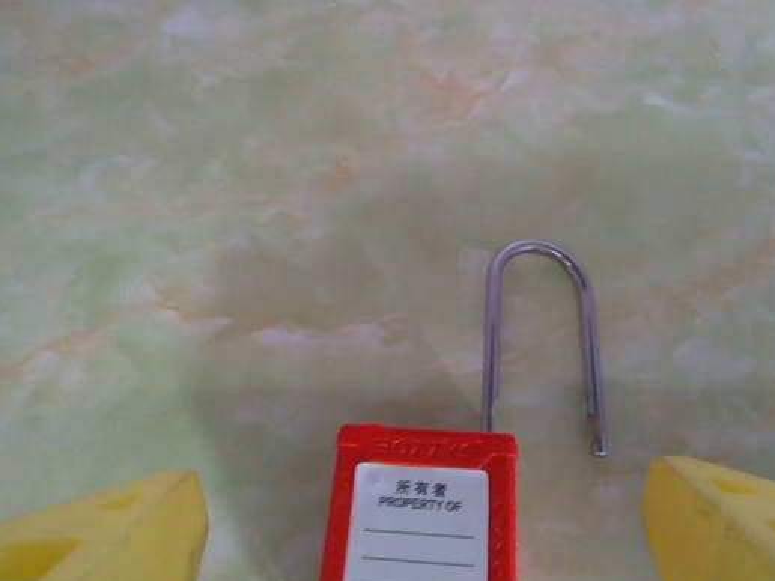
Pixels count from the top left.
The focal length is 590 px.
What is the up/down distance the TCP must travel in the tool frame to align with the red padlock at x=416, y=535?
Down: 2.4 cm.
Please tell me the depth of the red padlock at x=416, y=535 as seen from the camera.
11.4 cm.
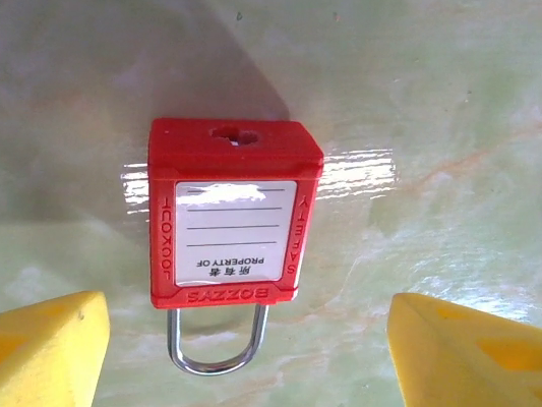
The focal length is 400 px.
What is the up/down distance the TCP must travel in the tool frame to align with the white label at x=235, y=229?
Up: 1.4 cm.
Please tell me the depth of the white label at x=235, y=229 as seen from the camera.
9.2 cm.
